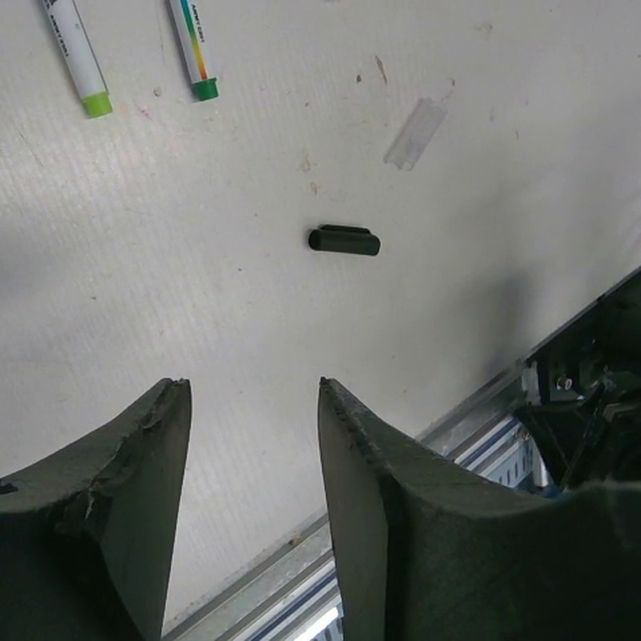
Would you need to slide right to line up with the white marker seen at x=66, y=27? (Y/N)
N
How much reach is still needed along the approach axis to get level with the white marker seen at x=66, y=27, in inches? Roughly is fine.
around 5 in
